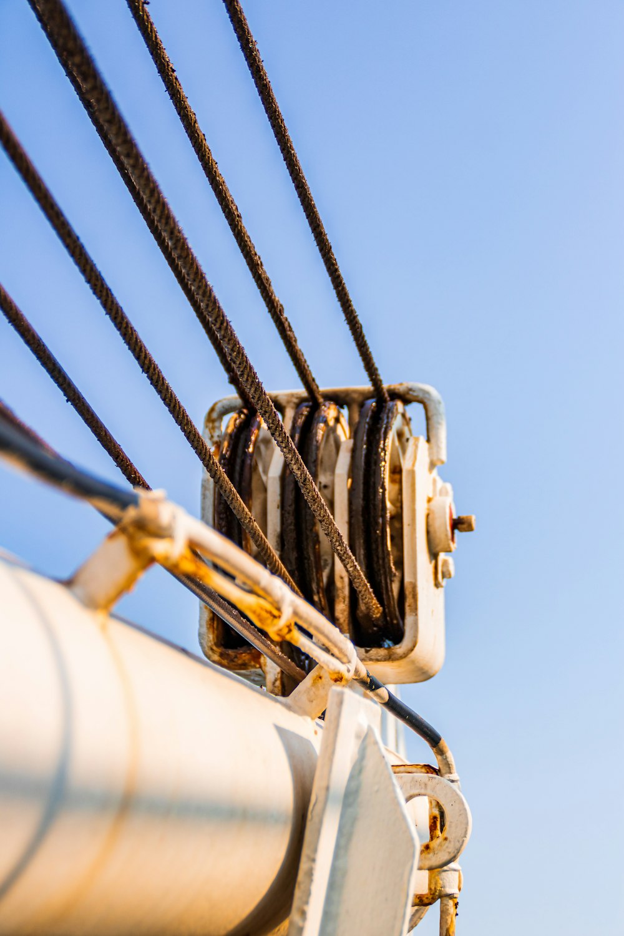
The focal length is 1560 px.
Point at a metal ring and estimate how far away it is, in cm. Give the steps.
Location: (452, 816)
Endpoints: (425, 773), (453, 860)
Span in the image = sqrt((453 - 425)^2 + (860 - 773)^2) = 91 px
Physical span: about 9.8 cm
Distance = focal length * physical span / span in the image = 1560 * 9.8 / 91 = 168.0 cm
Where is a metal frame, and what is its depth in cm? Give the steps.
Location: (415, 529)
Endpoints: (303, 391), (429, 677)
Span in the image = sqrt((429 - 303)^2 + (677 - 391)^2) = 313 px
Physical span: about 42.3 cm
Distance = focal length * physical span / span in the image = 1560 * 42.3 / 313 = 210.8 cm
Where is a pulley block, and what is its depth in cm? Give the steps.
Location: (360, 507)
Endpoints: (287, 392), (425, 679)
Span in the image = sqrt((425 - 287)^2 + (679 - 392)^2) = 318 px
Physical span: about 42.5 cm
Distance = focal length * physical span / span in the image = 1560 * 42.5 / 318 = 208.5 cm
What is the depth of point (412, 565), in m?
2.06
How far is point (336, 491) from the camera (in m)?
2.08
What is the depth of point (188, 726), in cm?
124.5
